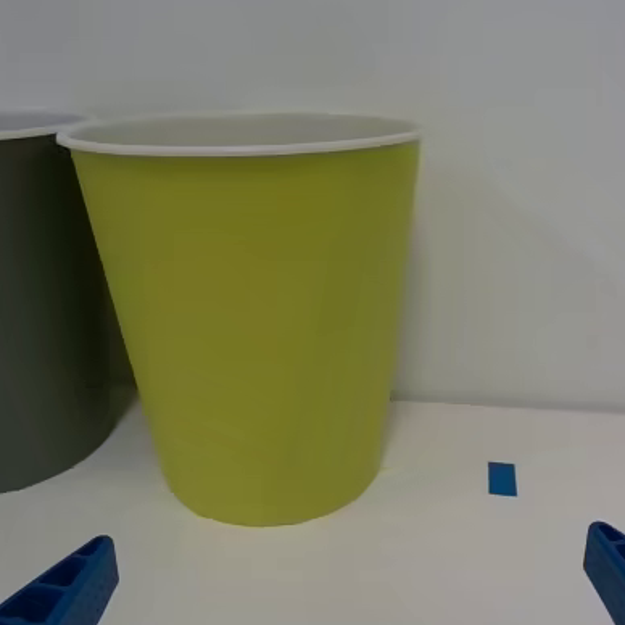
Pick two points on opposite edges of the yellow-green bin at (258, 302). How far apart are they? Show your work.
Actual size ≈ 28.2 cm
Opposite edges: (239, 115), (239, 522)
Size in the image = 522 - 115 = 407 px
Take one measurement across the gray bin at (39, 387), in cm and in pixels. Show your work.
Actual size ≈ 27.2 cm
Opposite edges: (40, 115), (40, 480)
Size in the image = 480 - 115 = 365 px
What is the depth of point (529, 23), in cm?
41.3
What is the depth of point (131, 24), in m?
0.447
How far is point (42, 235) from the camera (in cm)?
36.9
